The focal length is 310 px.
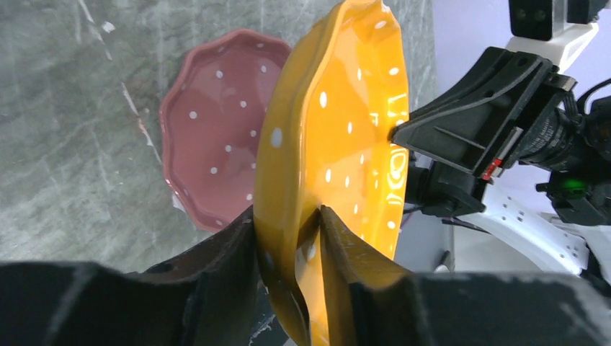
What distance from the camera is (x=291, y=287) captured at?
0.11m

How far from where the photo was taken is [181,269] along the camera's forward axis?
0.07m

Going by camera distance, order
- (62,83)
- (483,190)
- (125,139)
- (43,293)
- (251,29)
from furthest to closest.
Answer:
(483,190) > (251,29) > (125,139) > (62,83) > (43,293)

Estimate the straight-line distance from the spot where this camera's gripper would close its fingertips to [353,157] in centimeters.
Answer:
6.7

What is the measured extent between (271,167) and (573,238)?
55.2 centimetres

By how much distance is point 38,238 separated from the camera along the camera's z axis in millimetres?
201

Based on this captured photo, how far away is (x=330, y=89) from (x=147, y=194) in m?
0.18

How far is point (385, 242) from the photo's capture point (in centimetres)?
23.8

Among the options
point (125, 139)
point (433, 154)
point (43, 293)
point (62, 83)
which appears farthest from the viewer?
point (433, 154)

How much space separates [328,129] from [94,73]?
17.2cm

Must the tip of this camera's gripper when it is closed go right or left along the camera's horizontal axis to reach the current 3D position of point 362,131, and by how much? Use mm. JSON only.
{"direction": "right", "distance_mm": 45}

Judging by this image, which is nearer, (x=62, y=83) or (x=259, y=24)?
(x=62, y=83)

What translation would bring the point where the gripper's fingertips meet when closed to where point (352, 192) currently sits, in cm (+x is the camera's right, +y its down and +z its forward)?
(3.7, -0.6, 5.2)

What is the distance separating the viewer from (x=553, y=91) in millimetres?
231

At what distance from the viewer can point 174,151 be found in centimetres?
25.3

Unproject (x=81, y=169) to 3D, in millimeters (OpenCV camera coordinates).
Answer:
(-155, -4, 214)

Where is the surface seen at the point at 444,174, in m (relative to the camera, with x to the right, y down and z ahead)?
(0.200, 0.000, 0.441)

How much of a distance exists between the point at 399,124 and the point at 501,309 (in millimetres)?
228

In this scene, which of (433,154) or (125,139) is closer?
(125,139)

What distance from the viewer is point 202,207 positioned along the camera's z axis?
10.90 inches

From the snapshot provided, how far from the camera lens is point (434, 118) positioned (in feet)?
0.81

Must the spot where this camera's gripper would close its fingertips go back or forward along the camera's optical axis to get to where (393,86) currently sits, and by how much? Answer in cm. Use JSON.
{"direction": "forward", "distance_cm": 7.6}

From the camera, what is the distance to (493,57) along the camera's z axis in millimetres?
259

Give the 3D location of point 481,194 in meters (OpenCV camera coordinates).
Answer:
(0.250, 0.028, 0.437)

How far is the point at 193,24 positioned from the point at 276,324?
0.33 meters

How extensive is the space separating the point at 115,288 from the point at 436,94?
0.74m
